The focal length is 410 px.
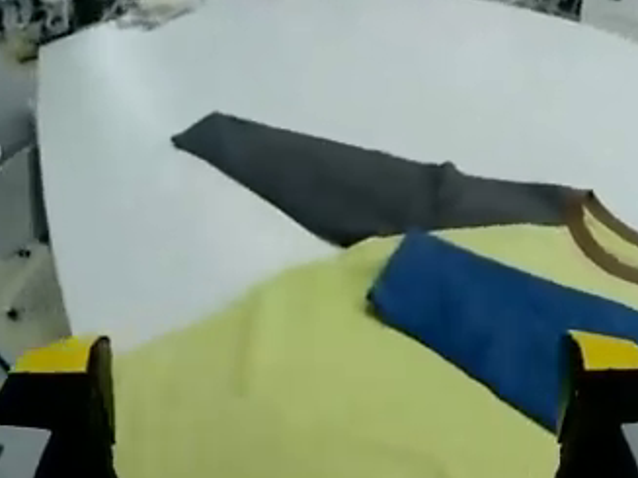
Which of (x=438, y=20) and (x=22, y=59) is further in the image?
(x=22, y=59)

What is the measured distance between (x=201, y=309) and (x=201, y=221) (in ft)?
0.345

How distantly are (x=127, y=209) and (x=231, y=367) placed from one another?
22.5 centimetres

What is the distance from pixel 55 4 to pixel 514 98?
581.2 cm

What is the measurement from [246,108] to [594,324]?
0.492 metres

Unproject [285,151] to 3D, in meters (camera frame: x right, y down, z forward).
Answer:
(-0.037, -0.097, 0.453)

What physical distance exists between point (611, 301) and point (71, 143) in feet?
2.215

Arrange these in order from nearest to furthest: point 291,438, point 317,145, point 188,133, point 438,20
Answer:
point 291,438 → point 317,145 → point 188,133 → point 438,20

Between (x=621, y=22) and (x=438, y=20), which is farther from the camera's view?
(x=621, y=22)

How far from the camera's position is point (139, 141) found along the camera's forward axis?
50.6 centimetres

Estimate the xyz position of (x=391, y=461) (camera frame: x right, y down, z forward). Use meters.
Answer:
(0.038, 0.127, 0.206)

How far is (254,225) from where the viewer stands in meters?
0.368

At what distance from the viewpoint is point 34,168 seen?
117.2 centimetres

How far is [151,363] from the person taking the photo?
0.263 meters

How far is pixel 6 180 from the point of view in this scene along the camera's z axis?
1.115 metres

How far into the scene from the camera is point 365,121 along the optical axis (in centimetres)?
48.8

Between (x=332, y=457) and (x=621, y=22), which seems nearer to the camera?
(x=332, y=457)

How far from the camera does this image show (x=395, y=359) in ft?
0.839

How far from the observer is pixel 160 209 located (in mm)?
394

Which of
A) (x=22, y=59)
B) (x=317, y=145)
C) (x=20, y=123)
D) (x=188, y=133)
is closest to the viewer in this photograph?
(x=317, y=145)

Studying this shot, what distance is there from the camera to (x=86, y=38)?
111.7 cm

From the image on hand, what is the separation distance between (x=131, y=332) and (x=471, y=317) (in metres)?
0.244

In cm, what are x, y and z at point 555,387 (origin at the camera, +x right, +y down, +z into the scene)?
(14.3, 10.0, 21.7)
